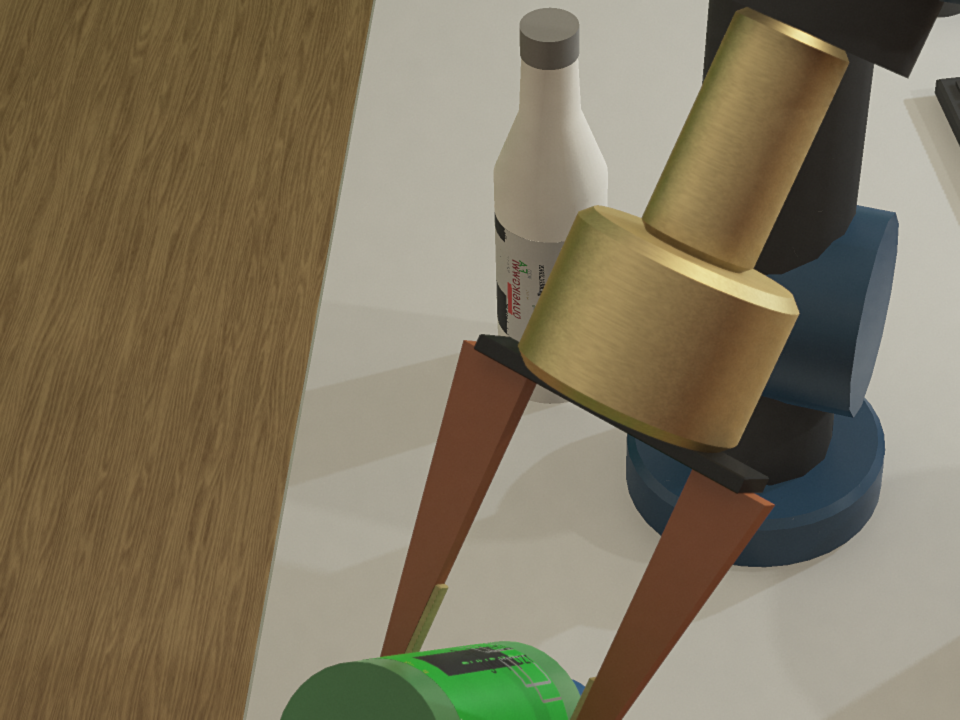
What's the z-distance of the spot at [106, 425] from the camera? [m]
2.79
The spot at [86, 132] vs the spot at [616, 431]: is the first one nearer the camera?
no
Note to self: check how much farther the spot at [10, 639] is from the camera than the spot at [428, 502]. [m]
1.67
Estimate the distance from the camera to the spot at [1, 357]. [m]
2.87
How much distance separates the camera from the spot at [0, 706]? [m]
2.50
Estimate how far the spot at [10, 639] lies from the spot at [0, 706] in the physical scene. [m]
0.09
